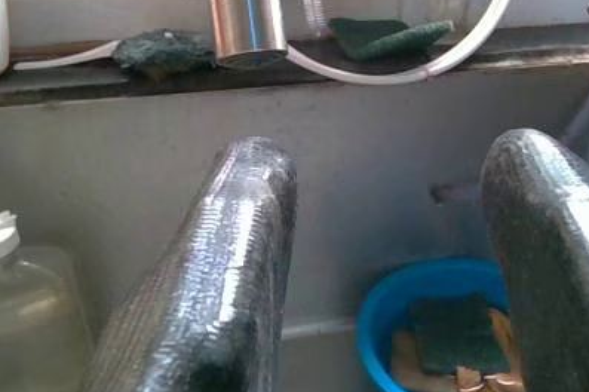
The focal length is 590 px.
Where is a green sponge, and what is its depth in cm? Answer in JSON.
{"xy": [385, 37], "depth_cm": 38.6}
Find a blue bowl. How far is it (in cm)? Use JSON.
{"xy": [444, 276], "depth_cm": 46.8}
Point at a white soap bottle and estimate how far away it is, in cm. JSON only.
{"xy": [12, 327], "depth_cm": 34.4}
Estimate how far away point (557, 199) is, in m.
0.07
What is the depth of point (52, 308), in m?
0.35
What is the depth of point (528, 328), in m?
0.08
